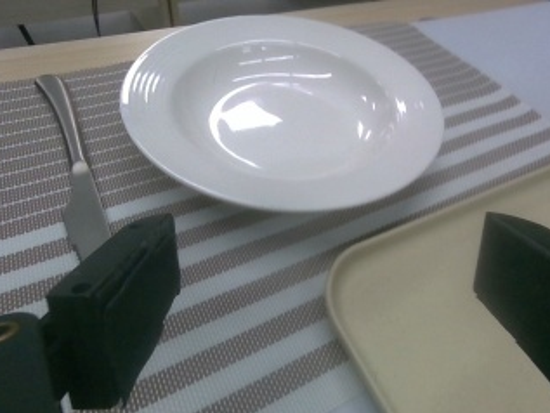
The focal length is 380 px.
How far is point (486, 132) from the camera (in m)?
0.300
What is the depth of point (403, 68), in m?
0.287
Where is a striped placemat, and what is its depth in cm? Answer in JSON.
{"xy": [252, 287], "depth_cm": 19.6}
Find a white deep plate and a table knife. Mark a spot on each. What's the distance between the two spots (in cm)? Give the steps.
White deep plate: pixel (278, 104), depth ≈ 28.6 cm
Table knife: pixel (78, 183), depth ≈ 22.4 cm
Difference across the image ≈ 13.4 cm
Depth difference = 28.6 - 22.4 = 6.2 cm
Distance = sqrt(difference across the image^2 + depth difference^2) = sqrt(13.4^2 + 6.2^2) = 14.8 cm
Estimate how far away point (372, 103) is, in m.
0.280
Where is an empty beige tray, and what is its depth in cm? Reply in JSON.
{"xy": [406, 287], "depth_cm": 20.3}
